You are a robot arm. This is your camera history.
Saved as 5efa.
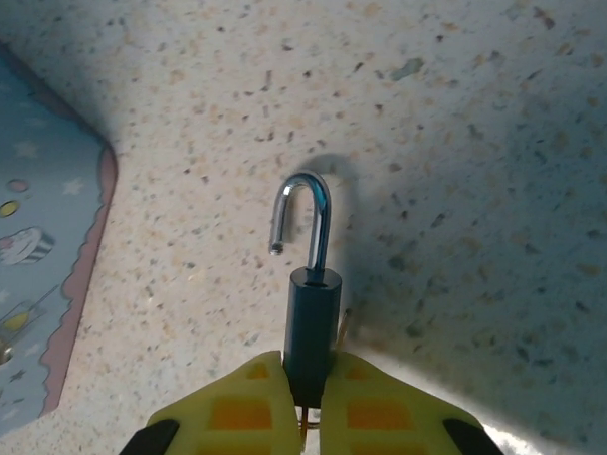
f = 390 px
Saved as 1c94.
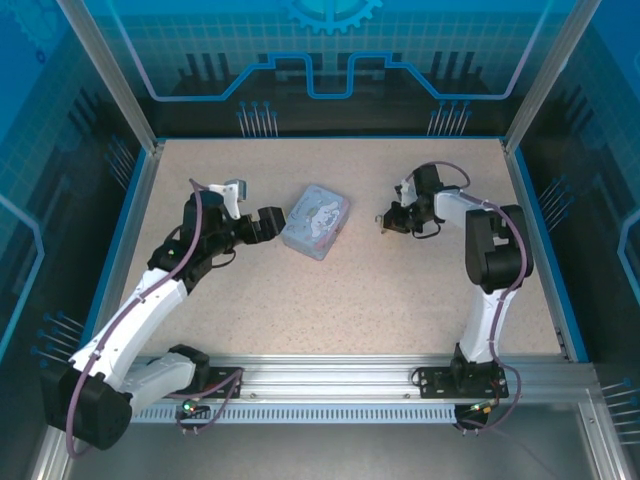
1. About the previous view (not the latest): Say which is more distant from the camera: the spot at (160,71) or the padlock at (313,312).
The spot at (160,71) is further away.
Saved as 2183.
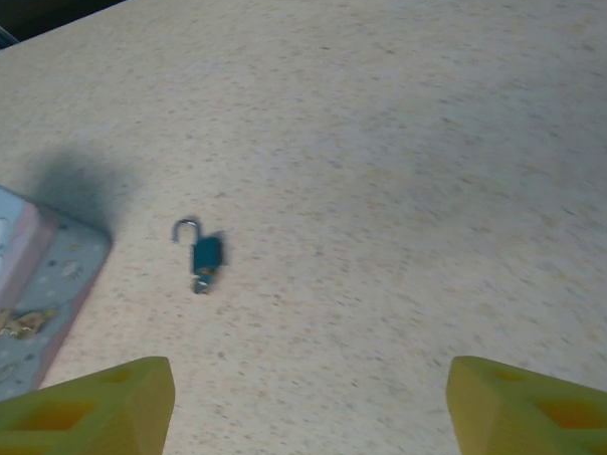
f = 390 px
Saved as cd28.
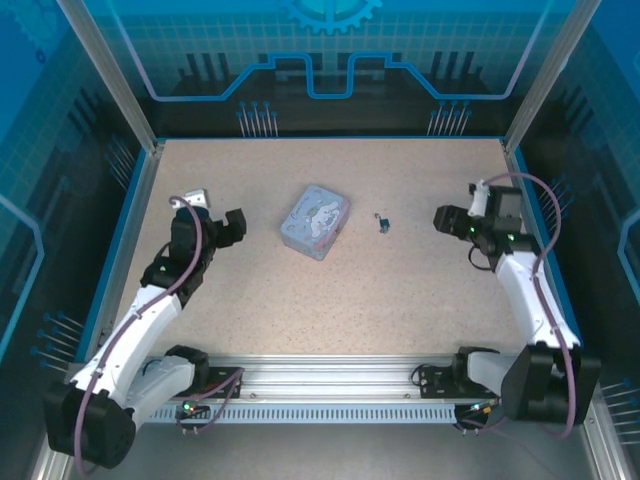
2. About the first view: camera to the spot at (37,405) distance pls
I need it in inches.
It's about 7.8 inches away.
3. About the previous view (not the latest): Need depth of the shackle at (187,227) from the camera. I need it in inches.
13.0 inches from the camera.
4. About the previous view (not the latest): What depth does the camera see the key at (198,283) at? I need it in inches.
Depth: 11.8 inches.
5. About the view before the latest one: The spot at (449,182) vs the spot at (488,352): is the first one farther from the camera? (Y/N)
Y
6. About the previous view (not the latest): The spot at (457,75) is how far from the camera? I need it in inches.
Close to 11.5 inches.
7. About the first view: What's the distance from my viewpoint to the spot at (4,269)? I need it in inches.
Its depth is about 5.3 inches.
